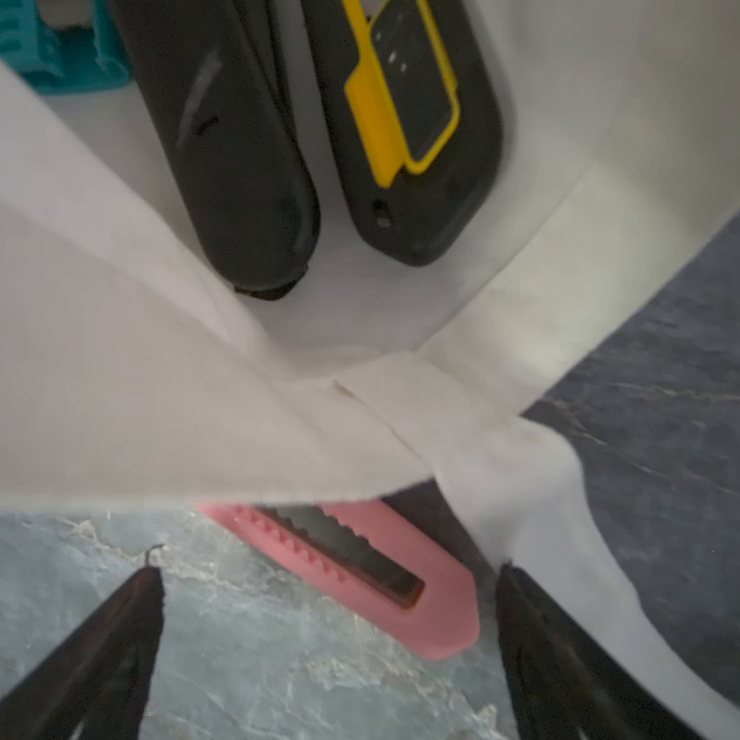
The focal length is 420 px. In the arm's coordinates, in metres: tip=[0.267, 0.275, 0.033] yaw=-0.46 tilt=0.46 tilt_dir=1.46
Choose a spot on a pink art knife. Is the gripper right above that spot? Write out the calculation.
Pink art knife: pixel (377, 584)
Where the gripper would land: (333, 568)
Offset right in the picture ~ 0.011 m
Offset up in the picture ~ -0.005 m
Picture right, in the arm's axes = (cos(yaw), sin(yaw)) = (cos(-0.46), sin(-0.46)) = (0.896, -0.444)
Picture up, in the arm's axes = (-sin(yaw), cos(yaw)) = (0.444, 0.896)
Move = offset right * picture right + offset up * picture up = 0.011 * (0.896, -0.444) + (-0.005) * (0.444, 0.896) = (0.008, -0.009) m
Target = tip + move = (0.267, 0.275) + (0.008, -0.009) = (0.275, 0.266) m
Distance to move = sqrt(0.008**2 + (-0.009)**2) = 0.012 m
Lined up (within 0.02 m)? 0.012 < 0.02, so yes
